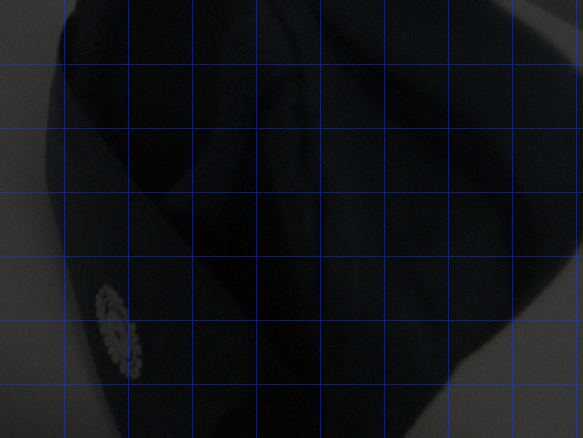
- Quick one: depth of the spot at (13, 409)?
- 201 mm
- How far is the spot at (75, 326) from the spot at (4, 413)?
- 46 mm
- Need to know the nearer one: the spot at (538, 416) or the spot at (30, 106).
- the spot at (538, 416)
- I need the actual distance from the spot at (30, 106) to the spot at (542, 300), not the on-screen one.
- 373 mm
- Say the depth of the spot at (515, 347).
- 280 mm
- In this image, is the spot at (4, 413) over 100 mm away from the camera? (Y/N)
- Y
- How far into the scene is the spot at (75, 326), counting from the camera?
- 227 mm
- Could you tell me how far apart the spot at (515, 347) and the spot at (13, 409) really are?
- 274 mm
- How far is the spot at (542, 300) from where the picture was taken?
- 307 mm
